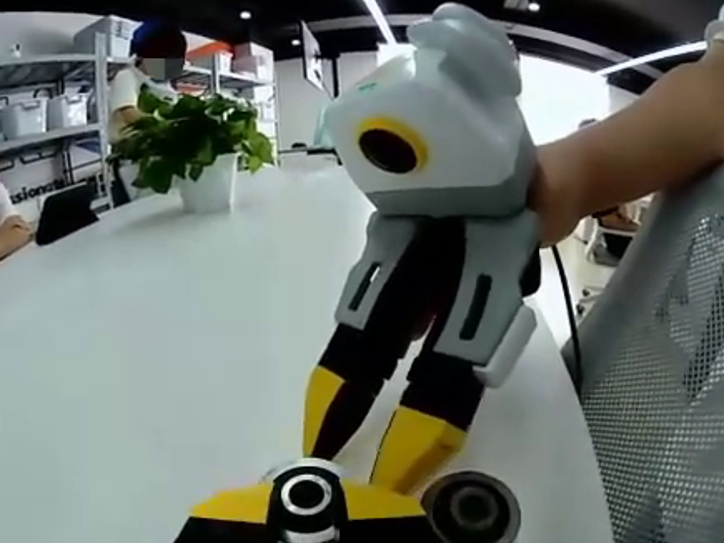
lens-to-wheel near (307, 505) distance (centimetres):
10.7
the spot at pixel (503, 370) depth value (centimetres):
11.3
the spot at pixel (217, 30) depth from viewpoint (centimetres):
354.9
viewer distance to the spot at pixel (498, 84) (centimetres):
11.2
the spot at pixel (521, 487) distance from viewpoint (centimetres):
12.9
